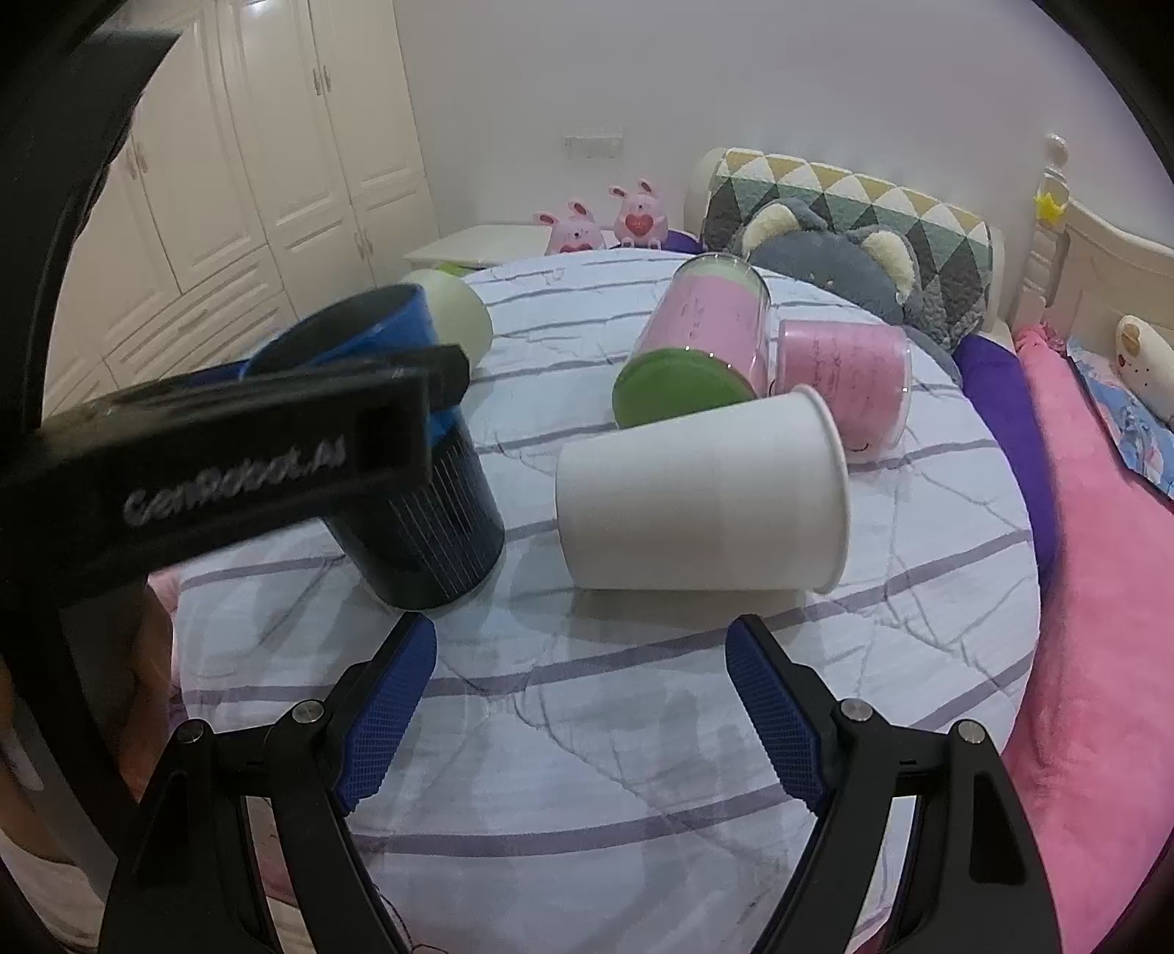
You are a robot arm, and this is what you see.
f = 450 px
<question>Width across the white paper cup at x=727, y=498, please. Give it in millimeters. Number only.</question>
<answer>56</answer>
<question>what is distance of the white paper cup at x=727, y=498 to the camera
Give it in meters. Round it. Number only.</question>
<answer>0.12</answer>
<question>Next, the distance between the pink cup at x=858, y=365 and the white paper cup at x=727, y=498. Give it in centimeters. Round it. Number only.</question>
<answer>12</answer>
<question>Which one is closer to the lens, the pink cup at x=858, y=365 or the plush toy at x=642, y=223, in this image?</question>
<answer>pink cup</answer>
